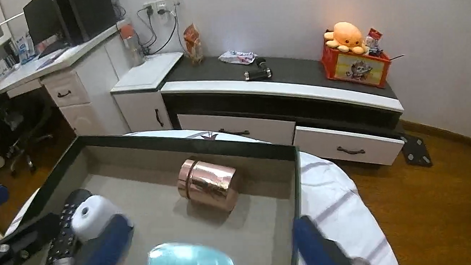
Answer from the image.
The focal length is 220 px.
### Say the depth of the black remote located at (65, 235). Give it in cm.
20.5 cm

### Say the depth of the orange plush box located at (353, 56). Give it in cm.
76.5 cm

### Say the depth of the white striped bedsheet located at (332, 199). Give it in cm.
20.9 cm

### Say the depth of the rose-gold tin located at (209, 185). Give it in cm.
20.3 cm

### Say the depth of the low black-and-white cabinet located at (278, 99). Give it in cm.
89.8 cm

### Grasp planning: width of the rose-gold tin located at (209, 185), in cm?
4.1 cm

